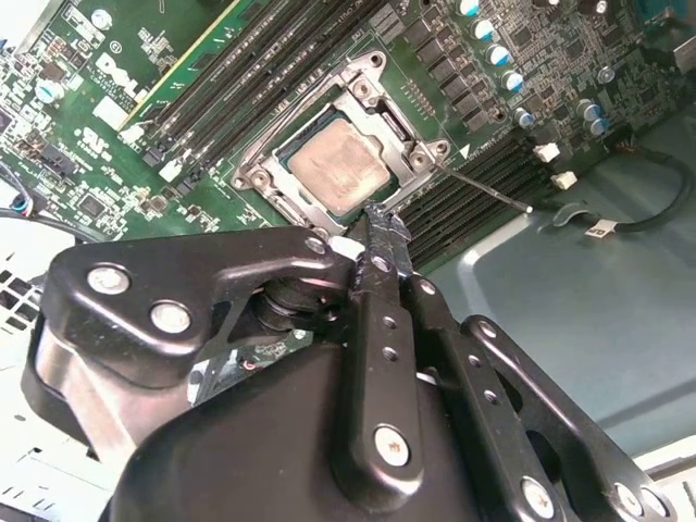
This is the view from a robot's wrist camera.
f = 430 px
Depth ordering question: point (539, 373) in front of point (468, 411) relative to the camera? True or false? false
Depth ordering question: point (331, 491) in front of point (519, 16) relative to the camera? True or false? true
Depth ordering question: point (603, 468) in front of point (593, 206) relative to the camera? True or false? true
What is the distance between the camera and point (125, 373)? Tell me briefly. Point (125, 373) sits about 6.6 centimetres away.
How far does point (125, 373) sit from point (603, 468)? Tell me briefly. 8.9 centimetres
